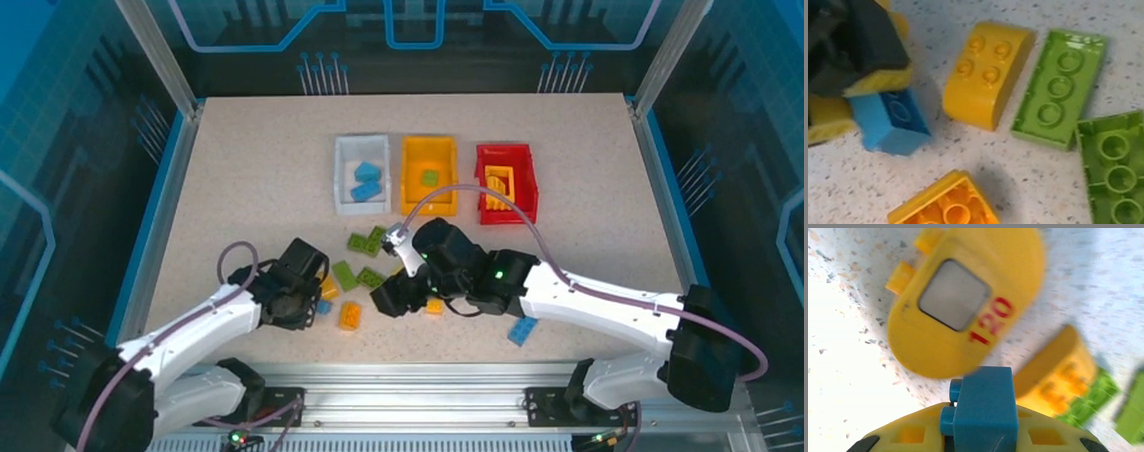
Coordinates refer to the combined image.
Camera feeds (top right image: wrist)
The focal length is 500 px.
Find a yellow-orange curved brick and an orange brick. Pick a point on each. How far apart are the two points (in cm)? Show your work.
Yellow-orange curved brick: pixel (987, 75), depth ≈ 27.3 cm
Orange brick: pixel (943, 219), depth ≈ 24.9 cm
Difference in the image plane ≈ 8.0 cm
Depth difference = 27.3 - 24.9 = 2.4 cm
Distance = √(difference in the image plane² + depth difference²) = √(8.0² + 2.4²) = 8.4 cm
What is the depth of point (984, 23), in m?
0.29
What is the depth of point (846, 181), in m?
0.31
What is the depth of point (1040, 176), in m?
0.26
